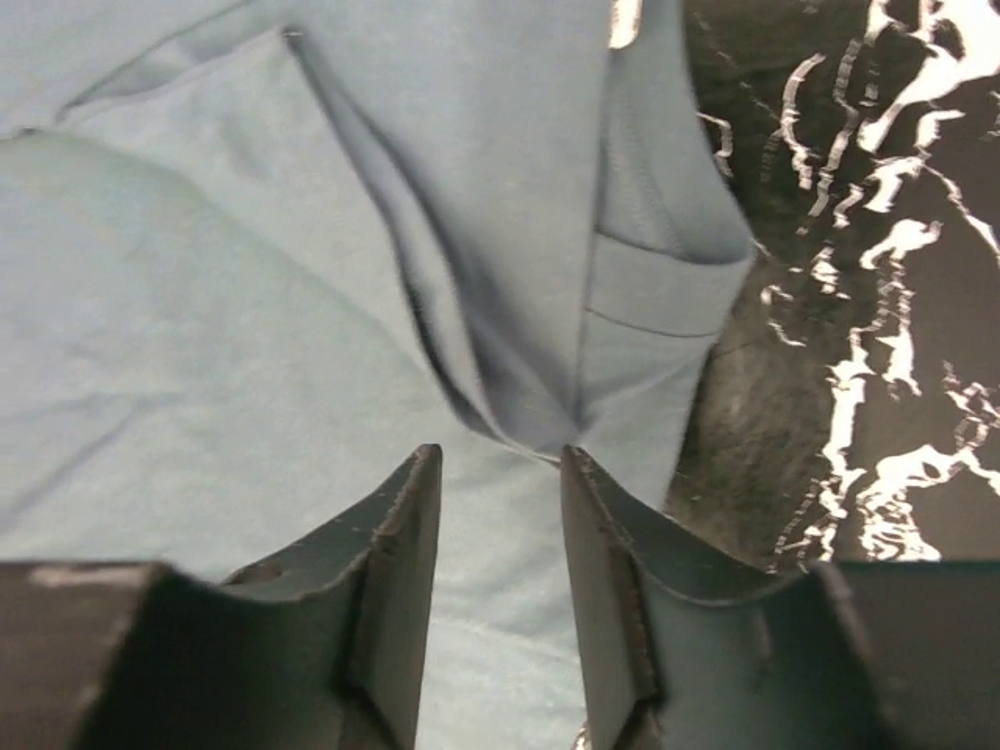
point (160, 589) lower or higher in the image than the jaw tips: lower
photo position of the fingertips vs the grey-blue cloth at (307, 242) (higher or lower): lower
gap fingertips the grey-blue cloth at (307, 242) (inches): 5.4
